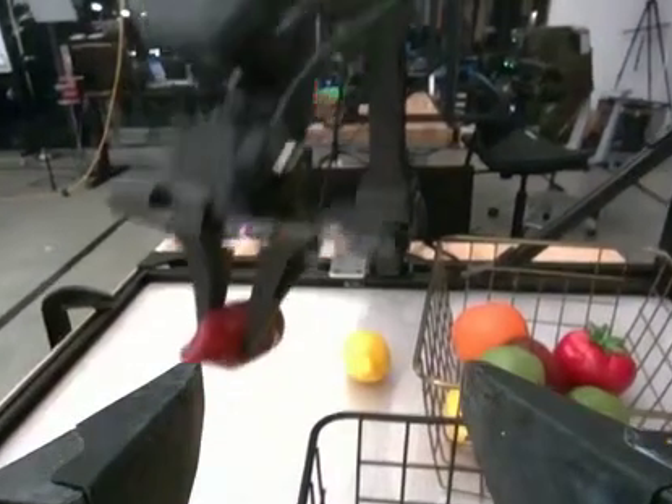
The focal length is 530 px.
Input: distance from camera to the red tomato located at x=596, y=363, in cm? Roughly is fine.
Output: 47 centimetres
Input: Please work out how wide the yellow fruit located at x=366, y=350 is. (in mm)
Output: 47 millimetres
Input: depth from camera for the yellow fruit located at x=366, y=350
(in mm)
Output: 541 millimetres
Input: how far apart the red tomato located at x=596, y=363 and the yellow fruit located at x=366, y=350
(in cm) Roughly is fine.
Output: 21 centimetres
